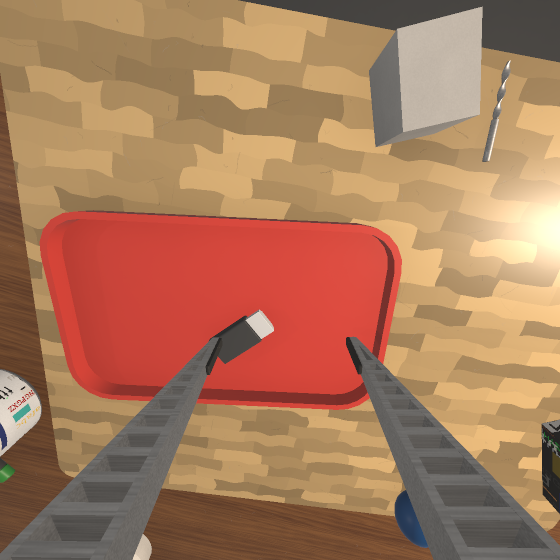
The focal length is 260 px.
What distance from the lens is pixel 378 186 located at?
0.598 feet

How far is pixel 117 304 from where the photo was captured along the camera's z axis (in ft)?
0.687

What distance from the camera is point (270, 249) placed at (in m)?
0.194

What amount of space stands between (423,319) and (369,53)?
193 mm

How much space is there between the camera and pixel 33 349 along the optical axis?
22.8cm

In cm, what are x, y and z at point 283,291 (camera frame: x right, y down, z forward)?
(0.3, 0.9, 20.4)

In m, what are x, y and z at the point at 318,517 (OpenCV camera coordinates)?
(0.044, 0.271, 0.292)

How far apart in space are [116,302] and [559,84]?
1.134 feet

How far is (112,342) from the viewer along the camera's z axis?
22.0 cm

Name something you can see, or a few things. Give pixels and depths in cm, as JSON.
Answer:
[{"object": "block", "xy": [427, 78], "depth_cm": 12.7}, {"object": "ball", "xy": [408, 520], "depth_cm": 24.4}, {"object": "tray", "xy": [206, 285], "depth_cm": 20.3}, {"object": "plug", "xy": [243, 335], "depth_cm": 20.5}]

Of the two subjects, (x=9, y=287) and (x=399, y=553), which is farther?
(x=399, y=553)

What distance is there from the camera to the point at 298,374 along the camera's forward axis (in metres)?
0.228

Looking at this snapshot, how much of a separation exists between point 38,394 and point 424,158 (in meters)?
0.387

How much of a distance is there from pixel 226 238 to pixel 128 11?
0.145 meters

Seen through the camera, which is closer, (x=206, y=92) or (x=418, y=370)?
(x=206, y=92)

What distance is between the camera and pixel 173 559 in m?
0.319

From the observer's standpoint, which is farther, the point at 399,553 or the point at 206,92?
the point at 399,553

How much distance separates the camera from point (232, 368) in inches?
8.94
